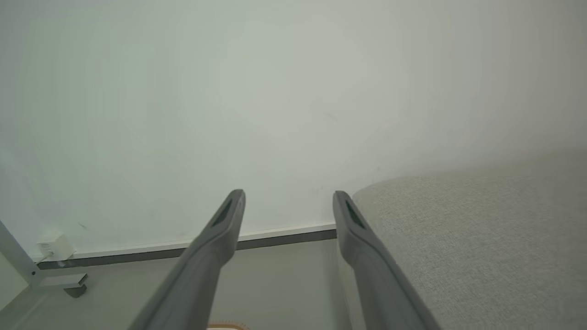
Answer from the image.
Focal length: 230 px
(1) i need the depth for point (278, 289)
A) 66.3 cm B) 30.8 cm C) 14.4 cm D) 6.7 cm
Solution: A
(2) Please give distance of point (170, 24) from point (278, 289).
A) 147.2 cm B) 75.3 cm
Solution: B
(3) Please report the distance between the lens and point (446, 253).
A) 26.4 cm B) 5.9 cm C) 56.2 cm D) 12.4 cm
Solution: A
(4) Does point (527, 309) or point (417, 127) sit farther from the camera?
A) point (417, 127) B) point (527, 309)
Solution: A
